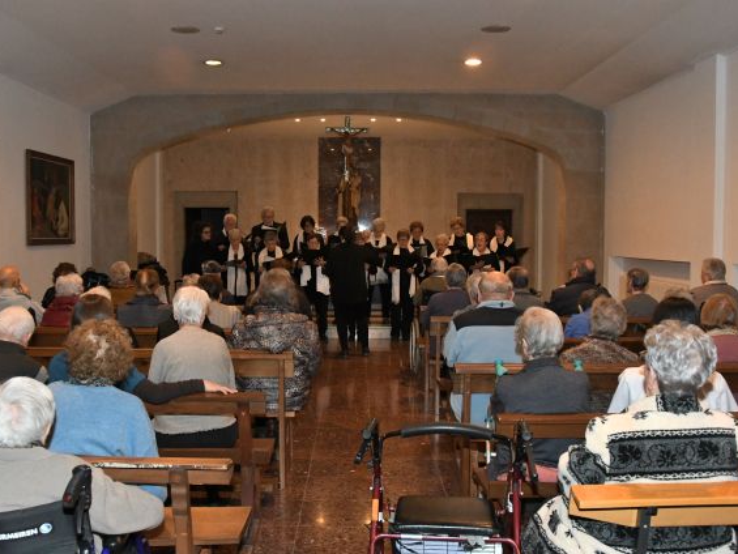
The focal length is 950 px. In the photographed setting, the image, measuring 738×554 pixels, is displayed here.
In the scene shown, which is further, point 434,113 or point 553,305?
point 434,113

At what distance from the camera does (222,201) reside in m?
19.7

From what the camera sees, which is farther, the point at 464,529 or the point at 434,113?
the point at 434,113

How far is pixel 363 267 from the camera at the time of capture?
38.1 ft

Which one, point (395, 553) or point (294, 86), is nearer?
point (395, 553)

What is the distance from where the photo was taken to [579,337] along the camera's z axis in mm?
6639

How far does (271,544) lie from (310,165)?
1539 centimetres

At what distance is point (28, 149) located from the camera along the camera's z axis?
11019 millimetres

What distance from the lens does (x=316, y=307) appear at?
13.0 metres

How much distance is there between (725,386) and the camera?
446cm

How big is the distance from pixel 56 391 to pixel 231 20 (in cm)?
609

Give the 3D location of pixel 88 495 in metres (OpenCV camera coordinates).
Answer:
(-0.72, 0.56, 2.40)

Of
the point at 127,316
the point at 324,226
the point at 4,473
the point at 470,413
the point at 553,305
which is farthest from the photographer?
the point at 324,226

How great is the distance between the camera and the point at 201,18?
8.78m

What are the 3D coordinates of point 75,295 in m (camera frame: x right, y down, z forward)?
(-2.30, 0.15, 7.33)

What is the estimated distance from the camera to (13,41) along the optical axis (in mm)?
9200

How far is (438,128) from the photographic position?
703 inches

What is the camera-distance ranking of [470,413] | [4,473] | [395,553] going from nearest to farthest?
[4,473], [395,553], [470,413]

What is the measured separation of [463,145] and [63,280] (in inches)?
521

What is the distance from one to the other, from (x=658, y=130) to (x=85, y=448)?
31.1ft

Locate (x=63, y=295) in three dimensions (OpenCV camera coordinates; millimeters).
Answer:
(-2385, 148, 7322)

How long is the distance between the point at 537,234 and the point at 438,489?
1284cm

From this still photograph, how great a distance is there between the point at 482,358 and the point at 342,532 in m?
1.61
